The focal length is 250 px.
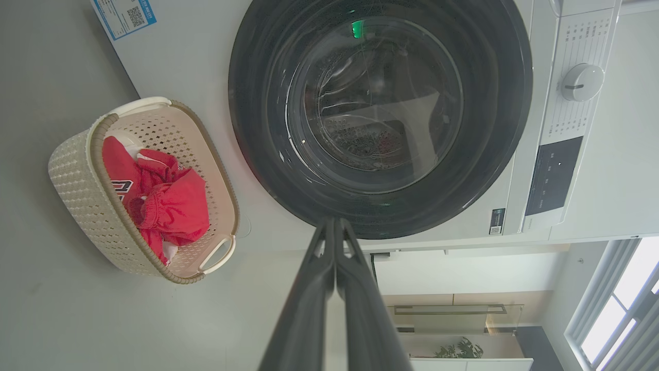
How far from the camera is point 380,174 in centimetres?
51.3

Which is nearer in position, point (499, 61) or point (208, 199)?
point (499, 61)

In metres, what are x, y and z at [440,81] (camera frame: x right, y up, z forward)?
(0.184, 0.198, 0.420)

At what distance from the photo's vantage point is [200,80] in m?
0.444

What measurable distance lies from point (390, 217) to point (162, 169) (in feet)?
1.344

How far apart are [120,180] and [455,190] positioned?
530 millimetres

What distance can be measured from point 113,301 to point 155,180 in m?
0.253

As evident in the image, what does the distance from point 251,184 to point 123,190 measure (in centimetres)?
22.8

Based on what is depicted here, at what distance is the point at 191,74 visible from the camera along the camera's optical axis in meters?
0.440

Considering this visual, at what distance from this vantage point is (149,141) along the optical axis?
0.428 m

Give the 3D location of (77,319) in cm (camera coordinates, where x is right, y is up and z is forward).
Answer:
(-41.0, -19.6, 38.5)

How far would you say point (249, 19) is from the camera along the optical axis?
0.367 m

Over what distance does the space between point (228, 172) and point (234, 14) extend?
287 millimetres

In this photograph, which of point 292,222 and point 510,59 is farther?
point 292,222

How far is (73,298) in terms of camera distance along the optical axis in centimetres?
37.8

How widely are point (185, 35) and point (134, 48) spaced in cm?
10.3

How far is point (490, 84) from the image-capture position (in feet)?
1.220

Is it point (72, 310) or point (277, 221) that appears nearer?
point (72, 310)

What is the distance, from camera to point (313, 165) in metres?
0.512

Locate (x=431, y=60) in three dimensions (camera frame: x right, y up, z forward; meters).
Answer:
(0.164, 0.227, 0.408)

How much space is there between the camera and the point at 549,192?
0.463 m
